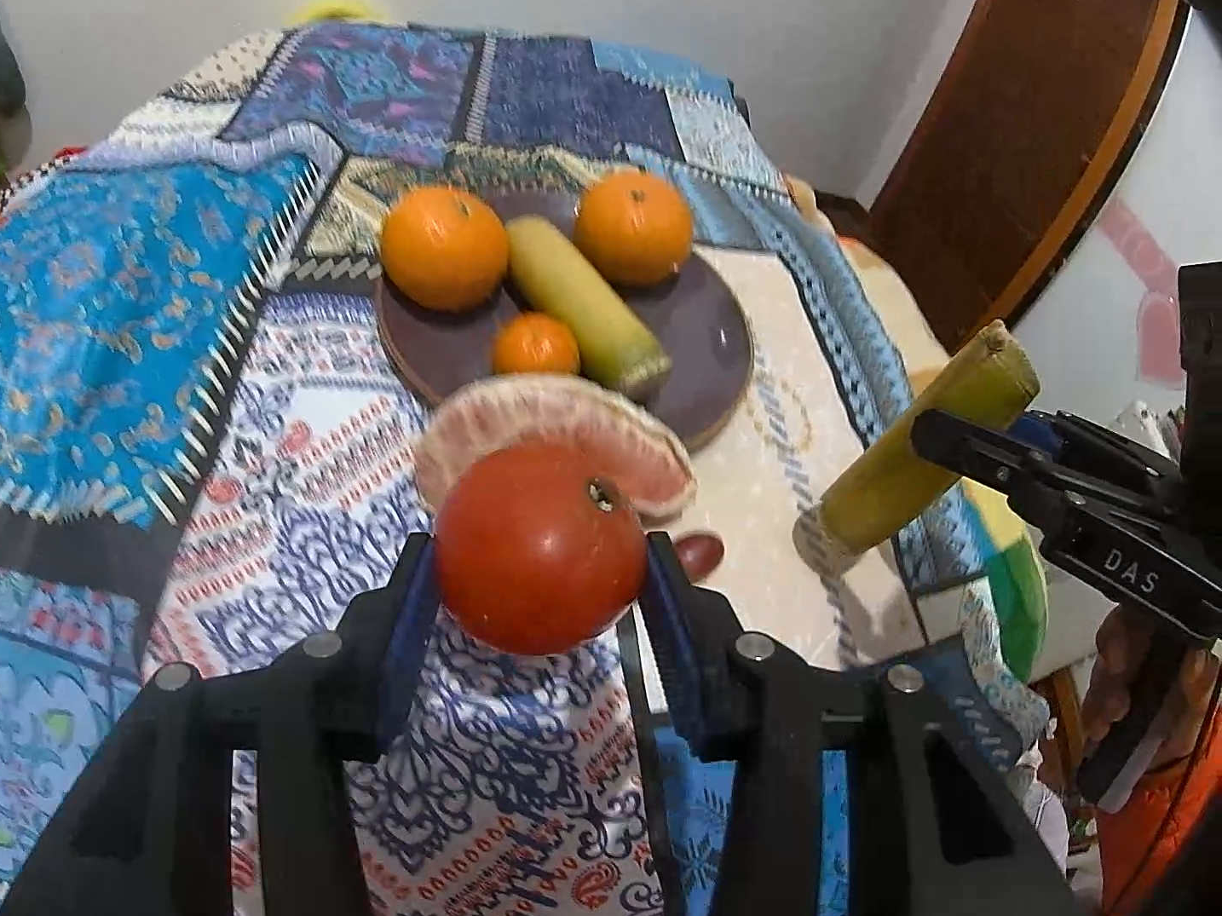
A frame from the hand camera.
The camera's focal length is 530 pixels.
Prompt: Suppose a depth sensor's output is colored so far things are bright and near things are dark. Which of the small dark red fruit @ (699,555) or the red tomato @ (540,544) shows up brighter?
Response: the small dark red fruit

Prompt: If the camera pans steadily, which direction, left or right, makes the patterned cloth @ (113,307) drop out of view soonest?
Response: right

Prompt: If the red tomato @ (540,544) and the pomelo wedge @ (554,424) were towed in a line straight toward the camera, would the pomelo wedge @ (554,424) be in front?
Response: no

